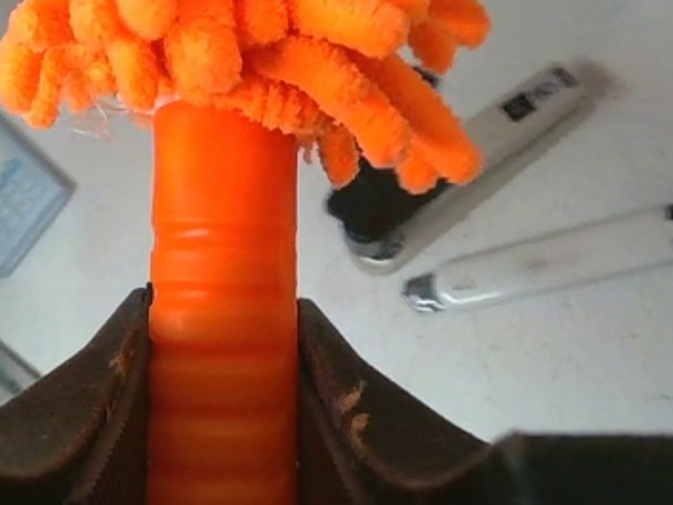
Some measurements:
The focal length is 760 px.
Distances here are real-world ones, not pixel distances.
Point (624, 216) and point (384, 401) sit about 341 mm from each other.
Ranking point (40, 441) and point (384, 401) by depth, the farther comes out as point (384, 401).
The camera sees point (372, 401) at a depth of 94 mm.
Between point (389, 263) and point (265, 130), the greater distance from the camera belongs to point (389, 263).
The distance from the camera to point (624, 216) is 404 mm.
